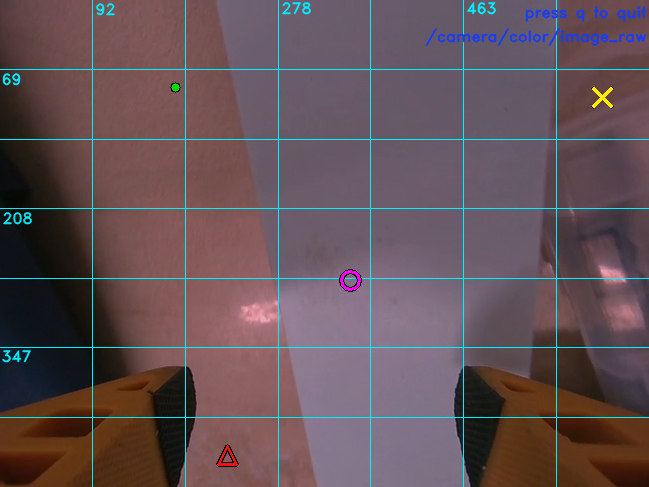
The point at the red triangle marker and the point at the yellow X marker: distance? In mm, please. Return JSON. {"result_mm": 185}
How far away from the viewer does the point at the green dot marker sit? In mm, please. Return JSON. {"result_mm": 113}
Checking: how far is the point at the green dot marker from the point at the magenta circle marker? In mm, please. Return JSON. {"result_mm": 74}
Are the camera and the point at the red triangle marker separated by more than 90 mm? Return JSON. {"result": true}
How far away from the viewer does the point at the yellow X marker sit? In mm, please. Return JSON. {"result_mm": 87}
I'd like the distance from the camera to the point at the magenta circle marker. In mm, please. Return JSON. {"result_mm": 103}
